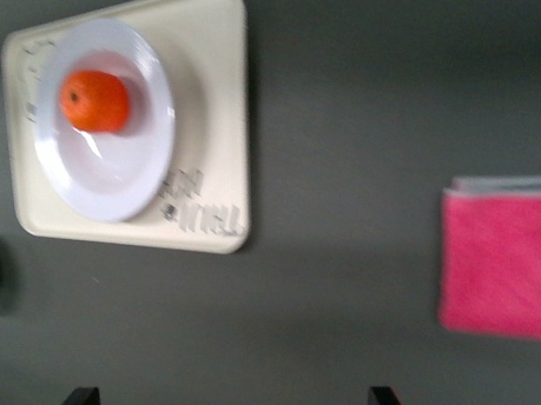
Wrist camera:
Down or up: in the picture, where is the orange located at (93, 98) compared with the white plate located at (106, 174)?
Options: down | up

up

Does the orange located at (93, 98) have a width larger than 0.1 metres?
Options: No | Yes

No

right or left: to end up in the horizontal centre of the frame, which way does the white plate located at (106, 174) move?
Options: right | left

right

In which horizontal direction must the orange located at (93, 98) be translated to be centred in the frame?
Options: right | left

right

